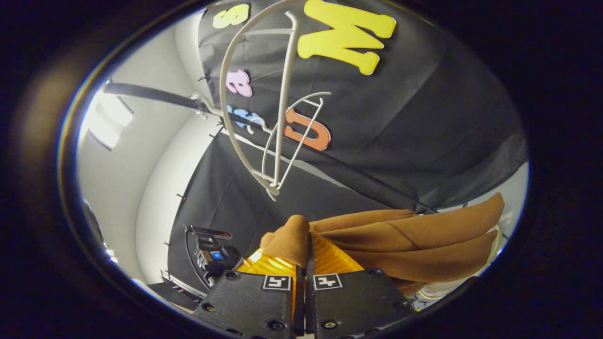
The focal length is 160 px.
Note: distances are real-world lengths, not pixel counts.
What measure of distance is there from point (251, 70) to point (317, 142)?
23.13 inches

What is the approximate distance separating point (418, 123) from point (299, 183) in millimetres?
870

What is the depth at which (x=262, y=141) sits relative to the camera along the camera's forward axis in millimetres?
1158

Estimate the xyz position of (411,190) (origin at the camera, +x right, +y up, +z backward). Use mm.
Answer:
(727, -132, -816)

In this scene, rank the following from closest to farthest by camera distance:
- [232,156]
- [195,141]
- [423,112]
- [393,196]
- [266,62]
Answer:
[423,112] → [266,62] → [393,196] → [232,156] → [195,141]

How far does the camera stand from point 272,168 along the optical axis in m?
1.128

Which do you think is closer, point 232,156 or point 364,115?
point 364,115

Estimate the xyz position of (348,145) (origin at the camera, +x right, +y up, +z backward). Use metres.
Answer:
(0.239, 0.164, -0.755)

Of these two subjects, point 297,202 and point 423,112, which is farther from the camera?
point 297,202

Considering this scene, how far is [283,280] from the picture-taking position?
0.198 ft

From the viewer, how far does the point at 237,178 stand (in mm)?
1159

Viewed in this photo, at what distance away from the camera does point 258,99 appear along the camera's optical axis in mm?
738

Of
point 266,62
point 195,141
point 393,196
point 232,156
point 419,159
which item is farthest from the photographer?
point 195,141

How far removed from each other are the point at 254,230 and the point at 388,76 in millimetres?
1488

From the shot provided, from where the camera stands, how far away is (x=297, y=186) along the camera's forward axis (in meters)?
1.086

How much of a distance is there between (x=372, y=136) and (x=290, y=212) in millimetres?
833

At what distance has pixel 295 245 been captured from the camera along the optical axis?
0.100m

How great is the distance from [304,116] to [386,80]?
0.447 meters

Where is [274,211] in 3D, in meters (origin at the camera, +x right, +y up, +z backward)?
(-0.231, -0.351, -1.173)

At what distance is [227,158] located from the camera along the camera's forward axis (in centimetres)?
118.8

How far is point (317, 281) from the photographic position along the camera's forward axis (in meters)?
0.060

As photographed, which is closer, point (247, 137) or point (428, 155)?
point (428, 155)

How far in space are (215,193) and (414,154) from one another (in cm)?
151.5
